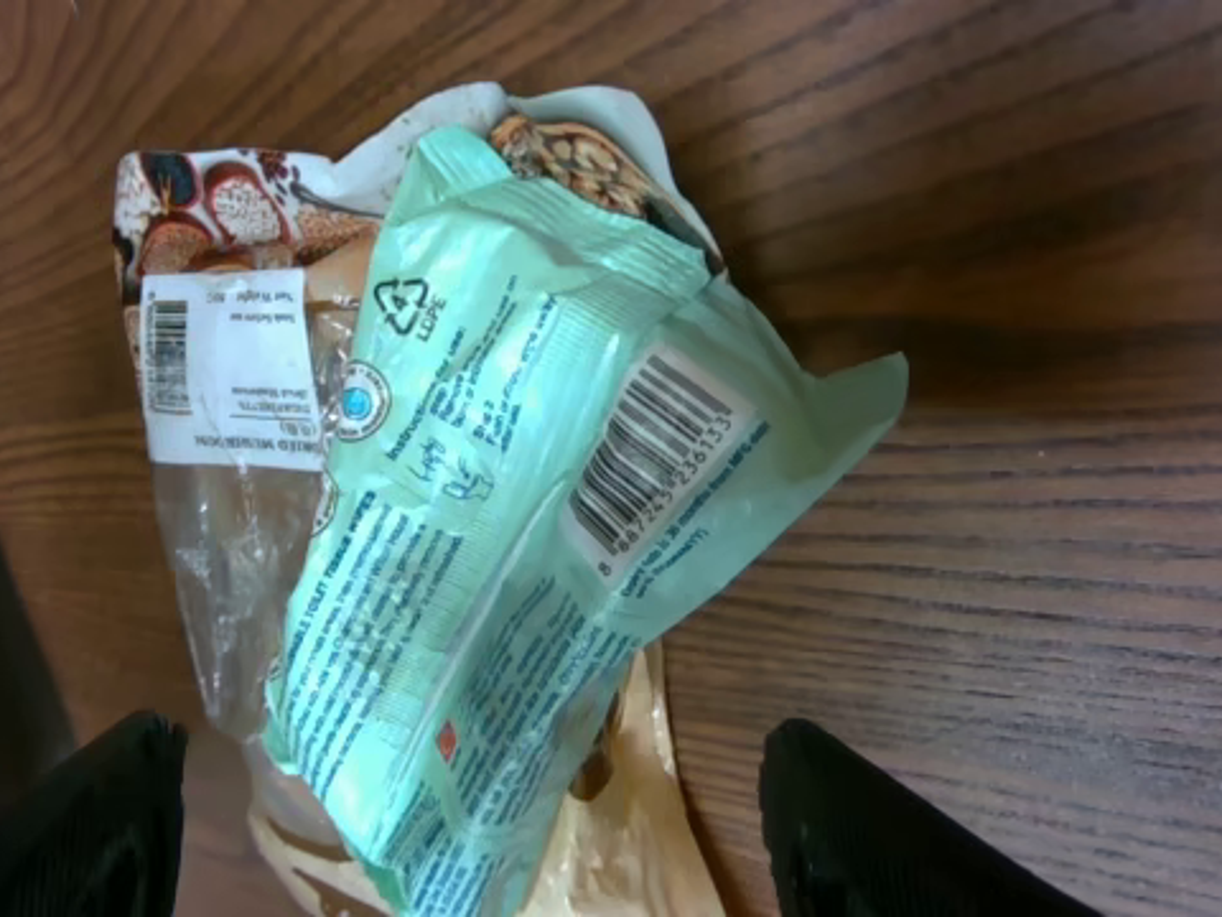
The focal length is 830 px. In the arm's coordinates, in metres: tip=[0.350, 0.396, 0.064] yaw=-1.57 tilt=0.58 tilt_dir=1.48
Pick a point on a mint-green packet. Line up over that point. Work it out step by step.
Mint-green packet: at (594, 436)
Going straight down, the gripper lands at: (579, 666)
Offset right in the picture ≈ -0.005 m
Offset up in the picture ≈ 0.028 m
Picture right, in the arm's axes = (cos(yaw), sin(yaw)) = (cos(-1.57), sin(-1.57)) = (0.001, -1.000)
Picture up, in the arm's axes = (-sin(yaw), cos(yaw)) = (1.000, 0.001)
Move = offset right × picture right + offset up × picture up = -0.005 × (0.001, -1.000) + 0.028 × (1.000, 0.001) = (0.028, 0.005) m
Target = tip + move = (0.350, 0.396) + (0.028, 0.005) = (0.378, 0.401) m
Length of the move = √(0.028² + 0.005²) = 0.028 m
Already lined up (within 0.02 m)? 0.028 ≥ 0.02, so no
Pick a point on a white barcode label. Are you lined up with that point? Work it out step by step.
White barcode label: at (681, 419)
Going straight down, the gripper lands at: (579, 666)
Offset right in the picture ≈ 0.007 m
Offset up in the picture ≈ 0.033 m
Picture right, in the arm's axes = (cos(yaw), sin(yaw)) = (cos(-1.57), sin(-1.57)) = (0.001, -1.000)
Picture up, in the arm's axes = (-sin(yaw), cos(yaw)) = (1.000, 0.001)
Move = offset right × picture right + offset up × picture up = 0.007 × (0.001, -1.000) + 0.033 × (1.000, 0.001) = (0.033, -0.007) m
Target = tip + move = (0.350, 0.396) + (0.033, -0.007) = (0.383, 0.389) m
Length of the move = √(0.033² + (-0.007)²) = 0.034 m
Lined up (within 0.02 m)? 0.034 ≥ 0.02, so no
